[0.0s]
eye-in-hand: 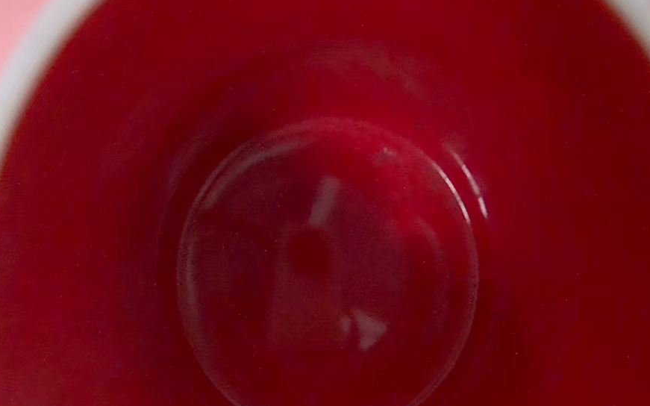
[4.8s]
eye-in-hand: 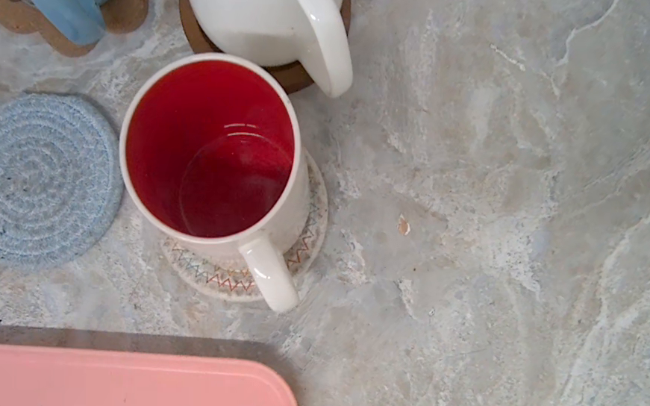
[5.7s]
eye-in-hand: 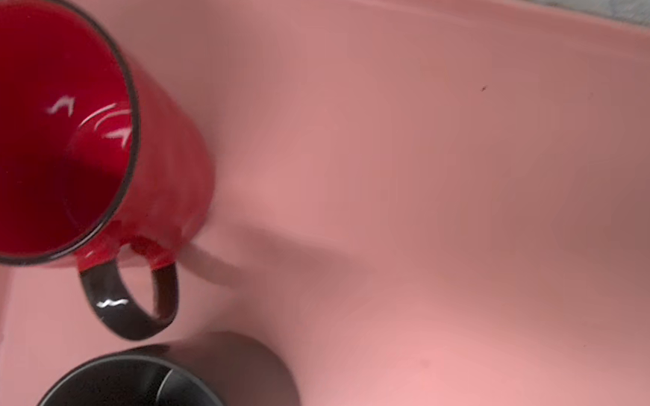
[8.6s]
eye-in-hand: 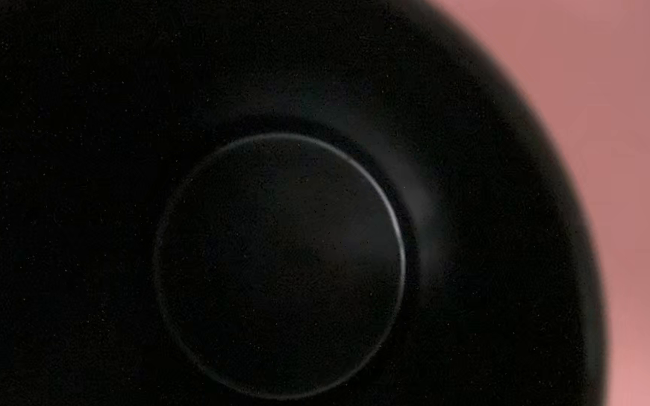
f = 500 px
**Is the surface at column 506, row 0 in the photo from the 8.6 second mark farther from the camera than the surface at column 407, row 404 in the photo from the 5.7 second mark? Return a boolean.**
false

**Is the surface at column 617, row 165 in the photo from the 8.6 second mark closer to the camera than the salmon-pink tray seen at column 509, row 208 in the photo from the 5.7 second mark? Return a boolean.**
true

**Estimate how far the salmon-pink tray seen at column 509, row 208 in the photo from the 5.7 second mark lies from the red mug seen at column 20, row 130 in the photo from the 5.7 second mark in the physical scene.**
approx. 22.7 cm

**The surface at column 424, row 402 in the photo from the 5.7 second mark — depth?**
approx. 23.7 cm

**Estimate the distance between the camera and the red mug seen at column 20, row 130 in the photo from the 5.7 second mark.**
approx. 23.9 cm

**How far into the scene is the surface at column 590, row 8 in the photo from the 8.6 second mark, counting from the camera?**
approx. 14.6 cm

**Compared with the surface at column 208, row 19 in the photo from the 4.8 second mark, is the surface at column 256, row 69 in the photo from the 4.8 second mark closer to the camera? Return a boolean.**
true

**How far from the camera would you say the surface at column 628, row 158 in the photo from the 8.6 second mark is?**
approx. 14.7 cm

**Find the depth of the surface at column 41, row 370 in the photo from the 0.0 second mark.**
approx. 6.1 cm

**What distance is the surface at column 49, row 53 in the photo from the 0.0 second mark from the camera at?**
approx. 5.3 cm

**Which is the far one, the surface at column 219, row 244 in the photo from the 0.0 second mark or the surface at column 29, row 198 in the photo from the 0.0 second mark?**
the surface at column 219, row 244 in the photo from the 0.0 second mark

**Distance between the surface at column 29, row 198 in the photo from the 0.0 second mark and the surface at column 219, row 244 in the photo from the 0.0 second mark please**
approx. 7.0 cm

